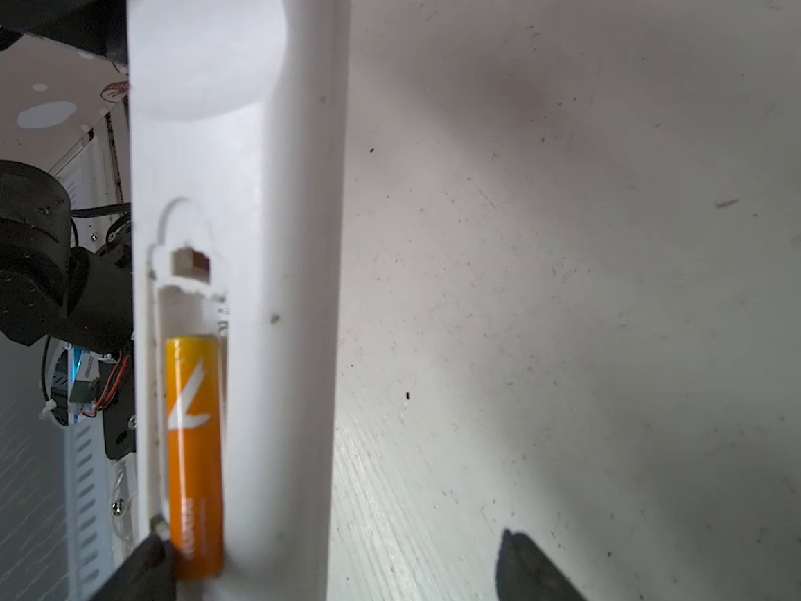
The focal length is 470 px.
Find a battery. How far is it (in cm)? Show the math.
Location: (190, 353)
Edge pixels: (192, 336), (196, 579)
Span in the image = sqrt((196 - 192)**2 + (579 - 336)**2) = 243 px
True span ~ 4.4 cm
Distance from the camera = focal length * true span / span in the image = 470 * 4.4 / 243 = 8.5 cm
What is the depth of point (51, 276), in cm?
27.5
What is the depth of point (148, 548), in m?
0.09
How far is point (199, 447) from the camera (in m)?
0.09
